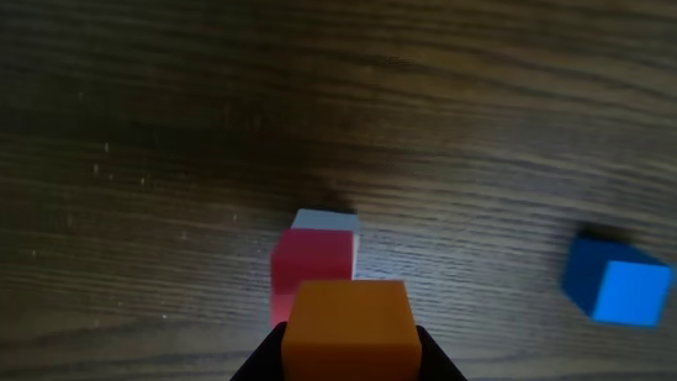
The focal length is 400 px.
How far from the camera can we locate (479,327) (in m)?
0.184

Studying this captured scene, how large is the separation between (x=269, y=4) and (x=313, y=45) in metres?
0.022

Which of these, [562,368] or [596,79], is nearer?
[596,79]

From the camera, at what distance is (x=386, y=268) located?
0.178m

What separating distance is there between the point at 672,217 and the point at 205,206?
20.4cm

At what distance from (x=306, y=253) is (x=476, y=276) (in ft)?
0.297

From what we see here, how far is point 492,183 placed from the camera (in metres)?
0.169

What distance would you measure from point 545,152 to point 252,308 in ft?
0.479

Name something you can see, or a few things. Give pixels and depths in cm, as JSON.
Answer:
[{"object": "blue cube", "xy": [620, 291], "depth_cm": 15.1}, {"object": "orange cube", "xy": [353, 331], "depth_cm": 8.1}, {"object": "red cube", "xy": [315, 265], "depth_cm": 12.3}]

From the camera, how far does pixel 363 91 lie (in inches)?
6.37

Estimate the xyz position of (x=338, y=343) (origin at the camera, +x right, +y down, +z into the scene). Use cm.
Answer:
(0.0, 3.0, 7.8)

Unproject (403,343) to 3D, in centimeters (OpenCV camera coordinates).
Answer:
(1.3, 3.0, 7.8)

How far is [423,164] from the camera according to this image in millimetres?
168

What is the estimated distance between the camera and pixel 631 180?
16.7cm

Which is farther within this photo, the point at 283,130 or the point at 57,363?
the point at 57,363

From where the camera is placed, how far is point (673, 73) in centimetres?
15.8

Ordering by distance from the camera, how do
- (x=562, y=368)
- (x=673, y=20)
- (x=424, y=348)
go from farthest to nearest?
1. (x=562, y=368)
2. (x=673, y=20)
3. (x=424, y=348)

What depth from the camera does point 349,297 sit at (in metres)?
0.094
